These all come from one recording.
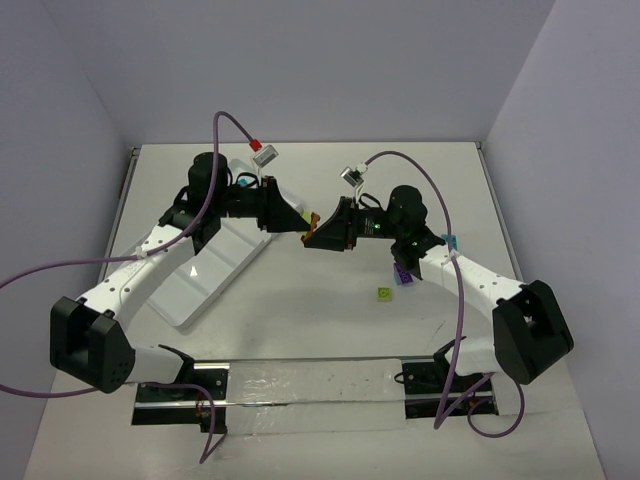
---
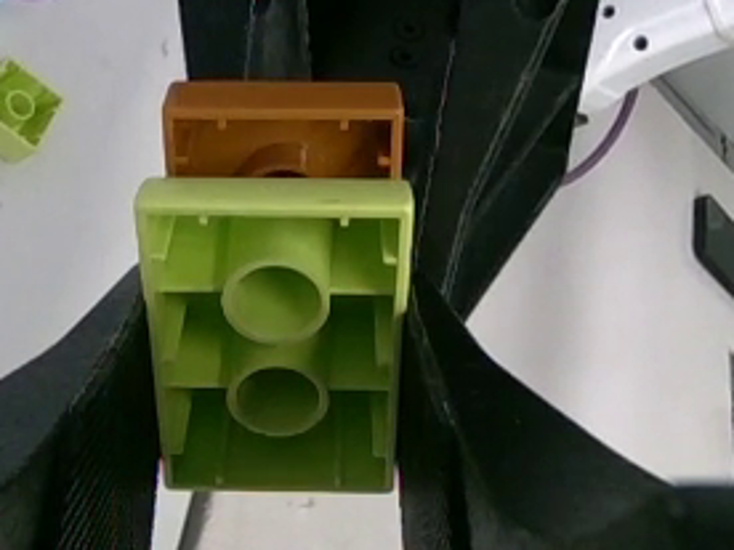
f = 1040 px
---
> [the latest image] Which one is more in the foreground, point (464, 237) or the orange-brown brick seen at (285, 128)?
the orange-brown brick seen at (285, 128)
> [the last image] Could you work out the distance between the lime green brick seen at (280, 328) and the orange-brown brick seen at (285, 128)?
approx. 0.027 metres
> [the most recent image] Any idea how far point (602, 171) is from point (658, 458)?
approx. 0.229 metres
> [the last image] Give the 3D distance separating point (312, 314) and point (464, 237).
approx. 0.054 metres
